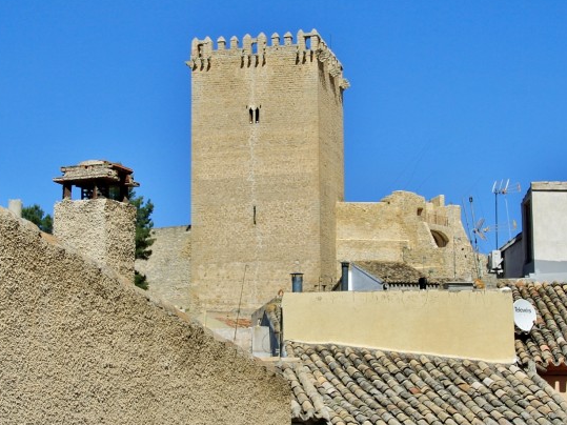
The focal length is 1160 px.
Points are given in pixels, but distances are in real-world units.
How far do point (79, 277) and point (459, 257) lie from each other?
4412 centimetres

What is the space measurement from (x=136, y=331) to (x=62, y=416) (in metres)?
0.72

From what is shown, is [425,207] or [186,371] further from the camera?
[425,207]

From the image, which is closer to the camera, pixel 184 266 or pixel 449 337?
pixel 449 337

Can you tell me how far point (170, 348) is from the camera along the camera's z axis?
6150mm

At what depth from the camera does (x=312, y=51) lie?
1627 inches

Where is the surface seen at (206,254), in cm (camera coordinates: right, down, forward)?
(-279, 151, 4229)

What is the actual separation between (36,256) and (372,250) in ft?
132

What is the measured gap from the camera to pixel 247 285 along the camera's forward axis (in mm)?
41564

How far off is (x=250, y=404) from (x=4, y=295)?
2551mm

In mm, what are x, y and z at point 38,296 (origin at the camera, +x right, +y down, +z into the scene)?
(-1074, 366, 5101)

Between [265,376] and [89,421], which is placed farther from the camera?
[265,376]

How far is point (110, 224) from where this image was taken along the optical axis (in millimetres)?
7965

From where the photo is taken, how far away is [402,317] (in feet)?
48.2

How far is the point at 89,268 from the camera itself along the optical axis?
5.43 meters

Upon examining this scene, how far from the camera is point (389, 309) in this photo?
14.7m

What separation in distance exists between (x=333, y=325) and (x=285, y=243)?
87.6 ft

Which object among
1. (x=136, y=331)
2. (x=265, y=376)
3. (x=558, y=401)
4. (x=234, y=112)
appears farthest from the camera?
(x=234, y=112)

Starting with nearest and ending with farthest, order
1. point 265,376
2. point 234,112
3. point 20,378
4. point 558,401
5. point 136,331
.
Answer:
1. point 20,378
2. point 136,331
3. point 265,376
4. point 558,401
5. point 234,112

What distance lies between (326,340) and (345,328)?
286 mm

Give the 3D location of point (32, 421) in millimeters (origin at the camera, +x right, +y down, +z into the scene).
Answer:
(-1090, 905, 5046)

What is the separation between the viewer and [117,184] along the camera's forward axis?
9364 mm

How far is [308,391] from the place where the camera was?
11.7m
